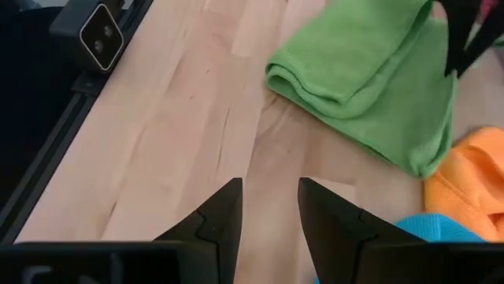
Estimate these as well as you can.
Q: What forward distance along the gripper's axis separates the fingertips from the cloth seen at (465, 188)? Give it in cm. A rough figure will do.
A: That'd be 8 centimeters.
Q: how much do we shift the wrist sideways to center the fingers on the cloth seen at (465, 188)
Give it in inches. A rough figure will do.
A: About 6 inches right.
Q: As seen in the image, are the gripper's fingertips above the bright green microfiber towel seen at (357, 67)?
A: No.
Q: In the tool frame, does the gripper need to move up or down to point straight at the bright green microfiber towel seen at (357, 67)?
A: Go up.
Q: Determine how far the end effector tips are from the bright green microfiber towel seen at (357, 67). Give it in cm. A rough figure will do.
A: Close to 19 centimeters.
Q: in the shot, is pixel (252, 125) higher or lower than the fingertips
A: In the shot, pixel (252, 125) appears higher than the fingertips.
